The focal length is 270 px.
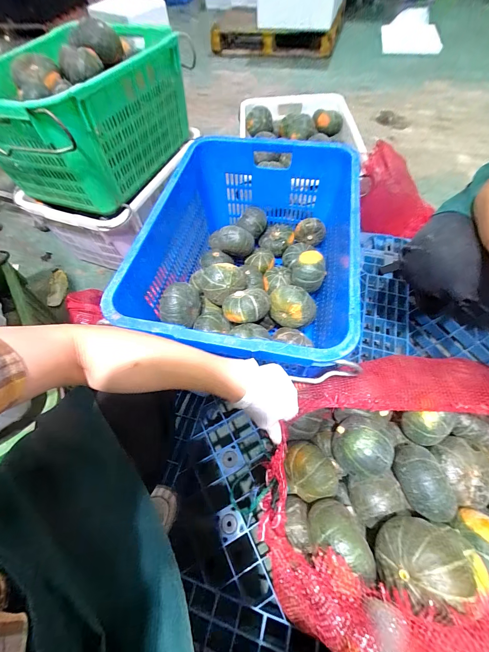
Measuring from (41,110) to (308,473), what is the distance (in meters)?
0.848

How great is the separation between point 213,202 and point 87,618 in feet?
2.803

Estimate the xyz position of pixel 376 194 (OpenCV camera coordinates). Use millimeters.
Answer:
(449, -447, 923)

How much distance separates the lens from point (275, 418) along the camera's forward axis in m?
0.349

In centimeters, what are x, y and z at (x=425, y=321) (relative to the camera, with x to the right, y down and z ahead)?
(50.0, -1.4, 74.7)

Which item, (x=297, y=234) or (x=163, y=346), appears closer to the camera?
(x=163, y=346)

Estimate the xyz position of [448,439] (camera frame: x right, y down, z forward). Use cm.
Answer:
(34.4, 19.2, 45.8)

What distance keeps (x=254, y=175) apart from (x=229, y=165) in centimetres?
8.6

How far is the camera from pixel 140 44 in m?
0.694

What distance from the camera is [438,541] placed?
1.027 ft

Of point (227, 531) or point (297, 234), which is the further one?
point (297, 234)

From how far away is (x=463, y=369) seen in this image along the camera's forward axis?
0.487 metres

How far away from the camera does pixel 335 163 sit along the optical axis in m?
0.686

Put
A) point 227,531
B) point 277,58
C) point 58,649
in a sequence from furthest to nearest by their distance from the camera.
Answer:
1. point 277,58
2. point 227,531
3. point 58,649

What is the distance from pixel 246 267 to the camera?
75.0 centimetres

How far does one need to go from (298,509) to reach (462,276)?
1.523 ft

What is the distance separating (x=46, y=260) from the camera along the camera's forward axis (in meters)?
1.114

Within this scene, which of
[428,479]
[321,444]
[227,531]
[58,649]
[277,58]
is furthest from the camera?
[277,58]

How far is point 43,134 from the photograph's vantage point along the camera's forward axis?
61.7cm

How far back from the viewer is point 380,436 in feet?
1.258

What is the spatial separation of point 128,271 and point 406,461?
0.558m

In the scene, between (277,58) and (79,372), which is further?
(277,58)

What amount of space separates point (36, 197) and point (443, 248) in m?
1.081
